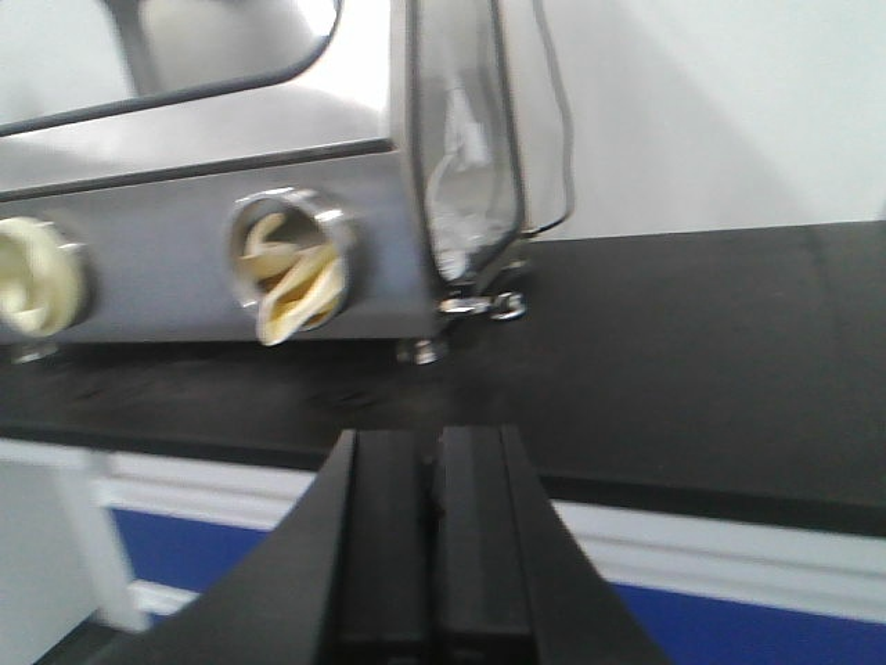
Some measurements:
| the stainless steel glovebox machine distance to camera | 68.5 cm. |
